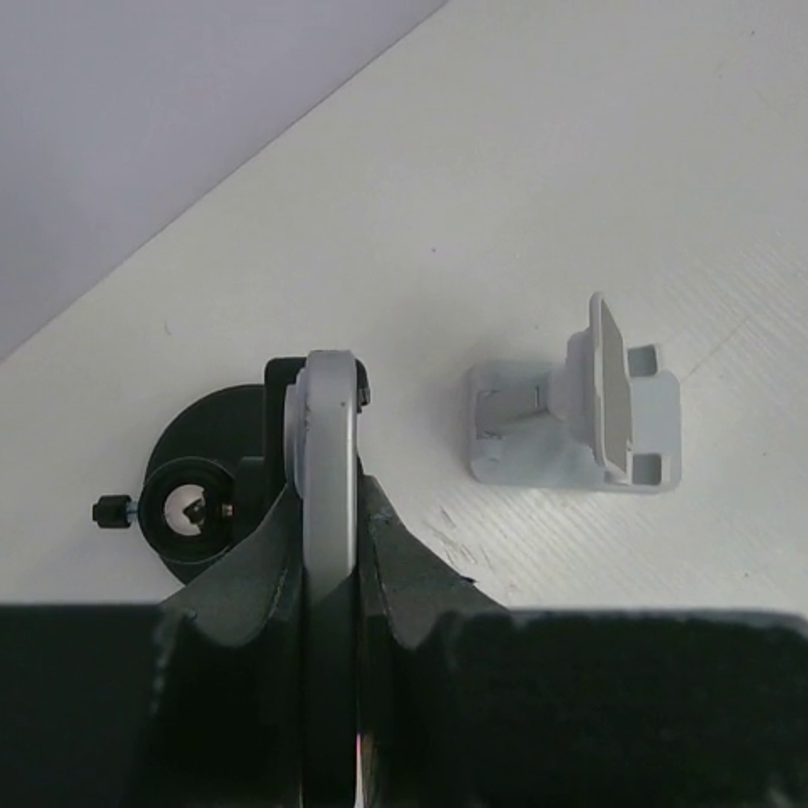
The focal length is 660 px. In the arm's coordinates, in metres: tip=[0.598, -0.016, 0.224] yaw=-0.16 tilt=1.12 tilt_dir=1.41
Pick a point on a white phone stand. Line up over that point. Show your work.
White phone stand: pixel (578, 414)
Going straight down, the gripper lands at: (334, 490)
Error right in the image ≈ 0.092 m
Error up in the image ≈ 0.039 m
Image right, in the arm's axes = (cos(yaw), sin(yaw)) = (cos(-0.16), sin(-0.16)) = (0.987, -0.159)
Image up, in the arm's axes = (-sin(yaw), cos(yaw)) = (0.159, 0.987)
Move = error right × image right + error up × image up = 0.092 × (0.987, -0.159) + 0.039 × (0.159, 0.987) = (0.097, 0.024) m
New position = tip + move = (0.598, -0.016) + (0.097, 0.024) = (0.695, 0.008) m
Length of the move = √(0.097² + 0.024²) = 0.100 m
Lined up before moving (within 0.02 m)? 0.100 ≥ 0.02, so no
